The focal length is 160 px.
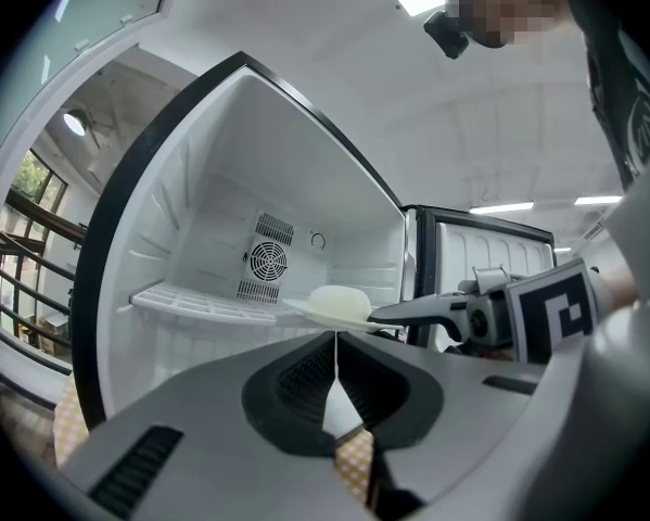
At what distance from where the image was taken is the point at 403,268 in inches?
11.88

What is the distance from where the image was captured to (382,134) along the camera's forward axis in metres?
2.120

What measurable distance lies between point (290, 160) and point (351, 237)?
243 millimetres

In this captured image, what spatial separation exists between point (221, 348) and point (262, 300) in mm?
121

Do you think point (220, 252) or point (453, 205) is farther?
point (453, 205)

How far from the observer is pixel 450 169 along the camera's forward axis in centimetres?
236.8

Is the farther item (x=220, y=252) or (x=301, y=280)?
(x=301, y=280)

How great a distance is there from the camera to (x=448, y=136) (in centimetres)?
180.8

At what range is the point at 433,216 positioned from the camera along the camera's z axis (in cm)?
28.3

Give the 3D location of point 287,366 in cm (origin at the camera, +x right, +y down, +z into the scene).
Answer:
(-1.7, 4.7, 6.6)

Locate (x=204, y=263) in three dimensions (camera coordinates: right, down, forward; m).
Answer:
(-0.205, 0.006, 0.245)

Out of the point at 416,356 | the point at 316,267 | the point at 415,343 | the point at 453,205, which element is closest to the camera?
the point at 416,356

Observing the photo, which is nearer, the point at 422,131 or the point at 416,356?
the point at 416,356

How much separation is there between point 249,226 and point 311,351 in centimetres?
28.4

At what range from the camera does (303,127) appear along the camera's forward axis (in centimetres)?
16.2

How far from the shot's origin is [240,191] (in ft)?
0.937

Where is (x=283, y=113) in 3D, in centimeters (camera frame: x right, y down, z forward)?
(-4.8, -16.6, 14.4)

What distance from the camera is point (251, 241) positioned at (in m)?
0.302

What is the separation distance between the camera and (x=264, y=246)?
1.042 feet

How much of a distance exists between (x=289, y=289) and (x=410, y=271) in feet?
0.849

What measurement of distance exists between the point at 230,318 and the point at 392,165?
3.169m

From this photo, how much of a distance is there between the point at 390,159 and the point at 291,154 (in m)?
2.961

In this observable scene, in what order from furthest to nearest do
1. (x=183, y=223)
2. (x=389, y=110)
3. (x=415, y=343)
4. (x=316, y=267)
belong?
(x=389, y=110) > (x=316, y=267) > (x=415, y=343) > (x=183, y=223)
